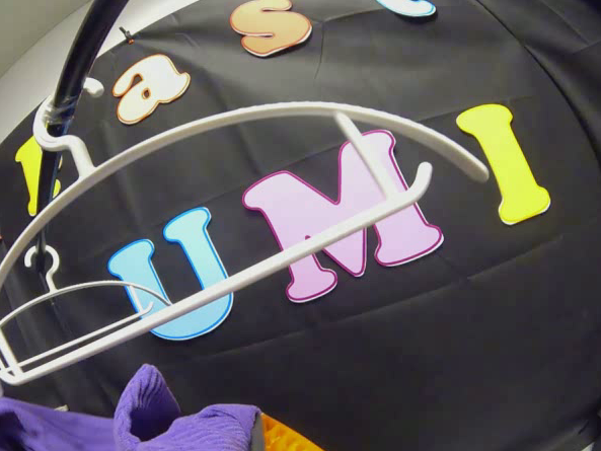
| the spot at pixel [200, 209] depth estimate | 27.4 in |
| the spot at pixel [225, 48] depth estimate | 28.5 in |
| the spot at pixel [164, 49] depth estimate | 29.5 in |
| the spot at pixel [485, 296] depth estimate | 24.1 in |
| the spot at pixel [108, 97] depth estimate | 29.9 in |
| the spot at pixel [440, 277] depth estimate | 24.6 in |
